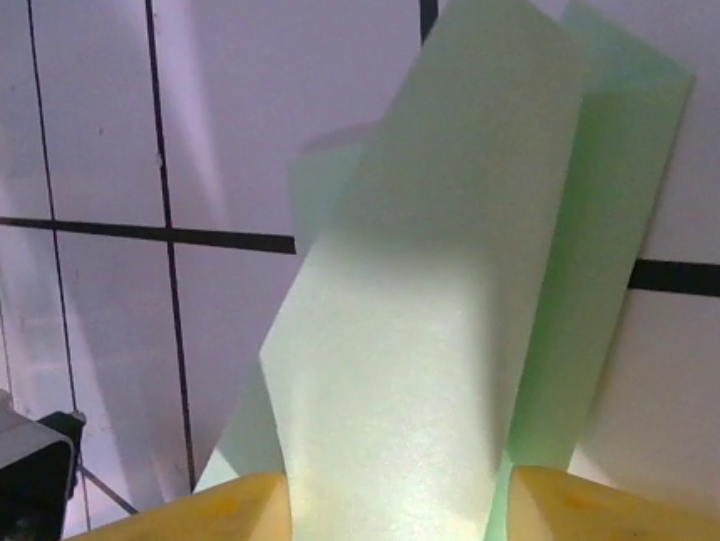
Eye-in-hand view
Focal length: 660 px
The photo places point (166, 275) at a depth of 19.0 centimetres.
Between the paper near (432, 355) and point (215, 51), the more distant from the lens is point (215, 51).
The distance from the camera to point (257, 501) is 8.1 centimetres.
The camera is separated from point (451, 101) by 7.8 centimetres.
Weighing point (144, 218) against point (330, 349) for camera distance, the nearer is point (330, 349).
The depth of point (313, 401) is 9.3 centimetres.
